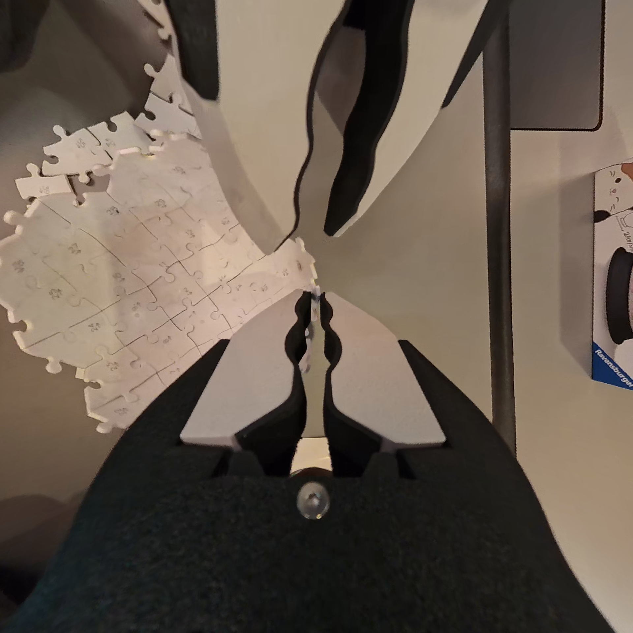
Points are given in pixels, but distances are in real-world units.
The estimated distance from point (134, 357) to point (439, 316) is 219 millimeters.
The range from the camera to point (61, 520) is 182 millimeters.
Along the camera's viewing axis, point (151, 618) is 37 millimeters out.
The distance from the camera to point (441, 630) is 36 millimeters.
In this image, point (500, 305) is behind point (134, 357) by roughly 80 millimeters.
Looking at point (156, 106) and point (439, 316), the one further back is point (439, 316).
